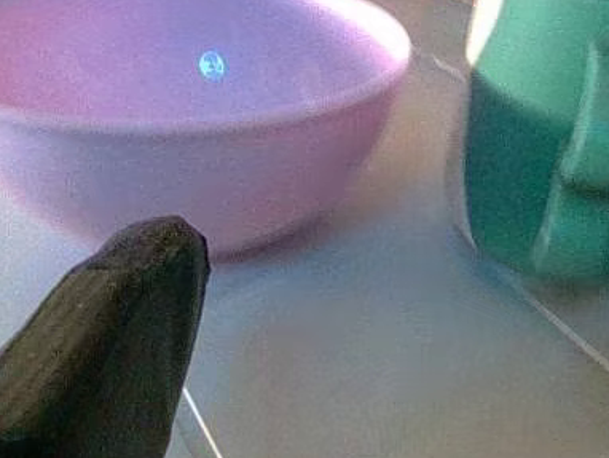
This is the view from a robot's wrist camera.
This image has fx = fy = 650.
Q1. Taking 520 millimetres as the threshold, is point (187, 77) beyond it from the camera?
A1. No

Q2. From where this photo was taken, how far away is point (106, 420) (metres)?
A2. It's 0.067 metres away.

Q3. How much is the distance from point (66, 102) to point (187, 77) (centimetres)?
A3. Roughly 4.8 centimetres in a straight line.

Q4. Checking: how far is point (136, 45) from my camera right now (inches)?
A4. 9.7 inches or so.

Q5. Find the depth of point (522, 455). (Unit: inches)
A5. Close to 5.9 inches.

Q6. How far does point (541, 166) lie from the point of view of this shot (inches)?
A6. Somewhere near 7.0 inches.

